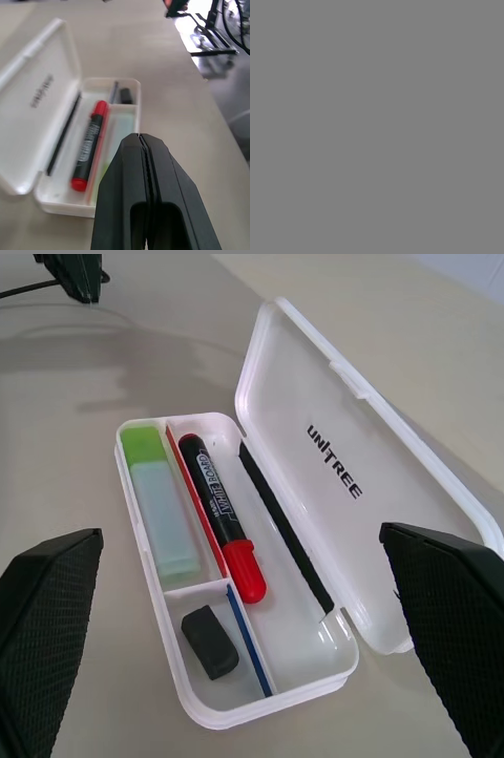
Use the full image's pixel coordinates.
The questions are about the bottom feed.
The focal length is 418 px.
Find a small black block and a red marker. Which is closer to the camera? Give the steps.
Small black block: at (209, 641), depth ≈ 20.8 cm
Red marker: at (220, 515), depth ≈ 25.5 cm
Depths: 20.8 < 25.5
Closer to the camera: small black block
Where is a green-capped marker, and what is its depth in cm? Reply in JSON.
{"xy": [159, 501], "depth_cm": 27.1}
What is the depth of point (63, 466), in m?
0.289
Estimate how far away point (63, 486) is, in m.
0.277
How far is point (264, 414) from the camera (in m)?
0.290
